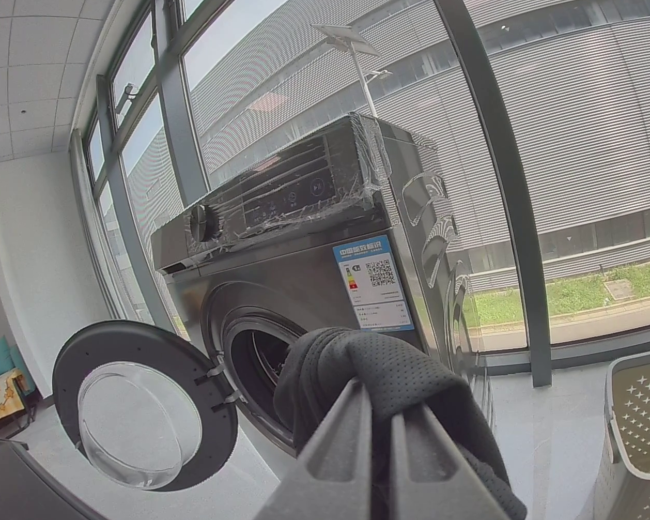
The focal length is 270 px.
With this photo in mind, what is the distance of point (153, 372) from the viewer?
53.0 cm

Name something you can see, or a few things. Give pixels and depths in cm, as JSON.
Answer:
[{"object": "cloth", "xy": [395, 373], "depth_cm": 8.0}]

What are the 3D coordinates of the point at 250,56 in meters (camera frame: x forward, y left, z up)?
(1.054, 0.386, 0.932)

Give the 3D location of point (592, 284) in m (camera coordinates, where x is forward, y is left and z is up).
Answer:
(0.601, -0.846, -0.099)

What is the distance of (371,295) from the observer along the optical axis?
29.3cm

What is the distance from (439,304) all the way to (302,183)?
0.232 metres

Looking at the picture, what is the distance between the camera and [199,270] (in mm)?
487

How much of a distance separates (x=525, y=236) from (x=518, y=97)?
1.321 ft

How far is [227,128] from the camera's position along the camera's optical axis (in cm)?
127.4

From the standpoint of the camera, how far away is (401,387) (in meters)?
0.076

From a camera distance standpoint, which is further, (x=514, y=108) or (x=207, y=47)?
(x=207, y=47)

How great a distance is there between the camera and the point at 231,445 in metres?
0.601

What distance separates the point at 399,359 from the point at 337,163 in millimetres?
219

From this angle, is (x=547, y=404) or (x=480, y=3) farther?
(x=547, y=404)

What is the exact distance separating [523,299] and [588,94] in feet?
2.070

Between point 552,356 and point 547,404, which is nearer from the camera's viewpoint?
point 547,404

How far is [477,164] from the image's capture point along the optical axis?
69.7 cm

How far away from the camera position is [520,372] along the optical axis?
0.782 metres
